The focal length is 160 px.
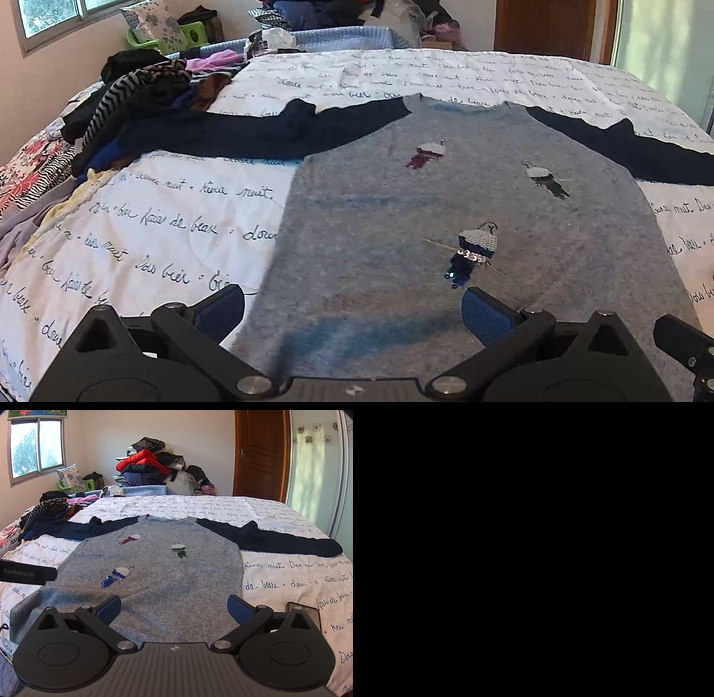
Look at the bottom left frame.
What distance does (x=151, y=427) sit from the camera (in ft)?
6.622

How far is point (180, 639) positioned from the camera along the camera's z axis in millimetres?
199

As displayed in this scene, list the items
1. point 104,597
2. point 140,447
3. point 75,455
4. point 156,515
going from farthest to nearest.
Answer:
point 75,455
point 140,447
point 156,515
point 104,597

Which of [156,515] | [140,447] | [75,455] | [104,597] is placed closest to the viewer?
[104,597]

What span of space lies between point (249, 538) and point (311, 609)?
0.259m

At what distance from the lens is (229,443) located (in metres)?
2.022

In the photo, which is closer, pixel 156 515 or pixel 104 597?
pixel 104 597

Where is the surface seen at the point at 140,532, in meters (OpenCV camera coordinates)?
(-0.102, -0.076, 0.484)

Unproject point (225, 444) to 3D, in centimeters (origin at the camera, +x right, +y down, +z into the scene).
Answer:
(77.9, -174.9, 204.8)

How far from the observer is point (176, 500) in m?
0.786

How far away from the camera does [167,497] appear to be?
0.848 m

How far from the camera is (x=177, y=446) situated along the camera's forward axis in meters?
2.168

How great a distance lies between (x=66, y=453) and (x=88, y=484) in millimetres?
789

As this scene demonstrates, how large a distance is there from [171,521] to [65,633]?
1.633ft

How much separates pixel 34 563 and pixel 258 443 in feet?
9.611

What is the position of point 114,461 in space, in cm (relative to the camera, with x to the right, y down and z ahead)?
(-105.9, -167.2, 239.4)

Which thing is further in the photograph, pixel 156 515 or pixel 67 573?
pixel 156 515

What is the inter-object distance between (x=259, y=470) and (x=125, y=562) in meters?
2.706

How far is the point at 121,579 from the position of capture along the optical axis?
0.309 metres

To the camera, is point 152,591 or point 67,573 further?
point 67,573

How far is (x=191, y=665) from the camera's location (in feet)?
0.150

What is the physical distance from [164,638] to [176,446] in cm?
269.5

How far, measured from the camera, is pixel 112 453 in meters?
2.311
